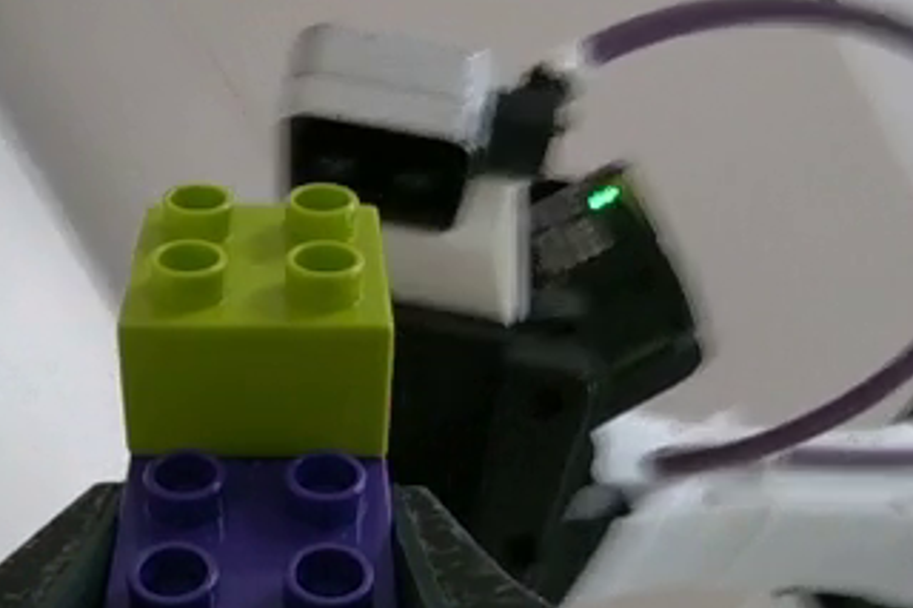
Width-wise, the green brick at pixel (x=255, y=318) comes in at 0.03 m.
The range from the camera to the green brick at pixel (x=255, y=318) is 0.13 m.
Relative to the camera, the purple brick at pixel (x=249, y=583) sits at a depth of 0.12 m.
